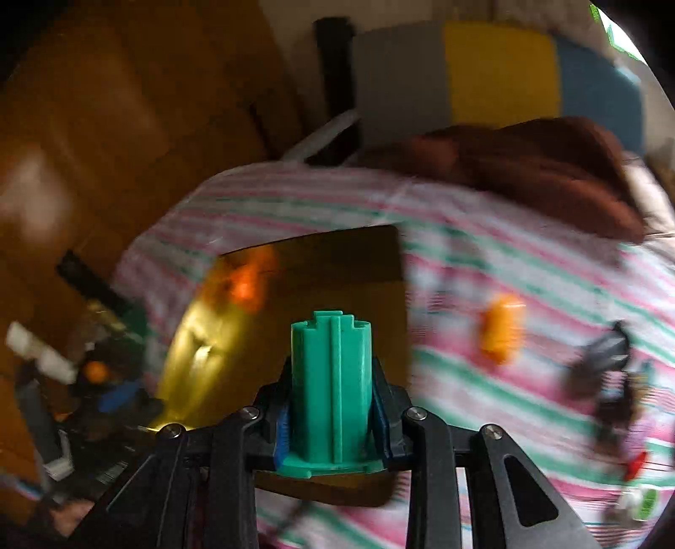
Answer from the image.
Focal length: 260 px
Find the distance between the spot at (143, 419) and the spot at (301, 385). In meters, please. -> In the real scene, the spot at (143, 419) and the spot at (301, 385) are separated by 0.200 m, point to point.
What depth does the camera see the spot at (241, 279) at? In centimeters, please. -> The range from the camera to the spot at (241, 279) is 36.1 cm.
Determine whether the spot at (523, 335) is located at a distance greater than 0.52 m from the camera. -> No
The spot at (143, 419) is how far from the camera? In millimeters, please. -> From the lens, the spot at (143, 419) is about 171 mm away.
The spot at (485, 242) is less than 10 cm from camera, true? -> No
